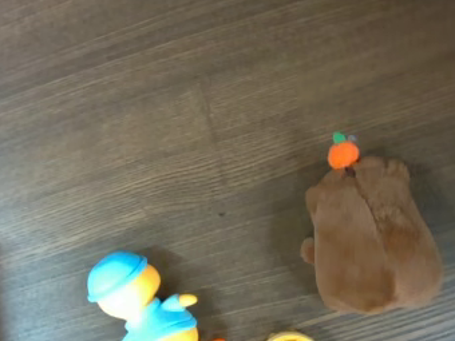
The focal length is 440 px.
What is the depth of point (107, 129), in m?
0.38
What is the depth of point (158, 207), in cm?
37.3
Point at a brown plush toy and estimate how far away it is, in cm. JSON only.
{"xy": [370, 248], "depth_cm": 27.2}
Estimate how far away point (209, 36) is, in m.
0.38
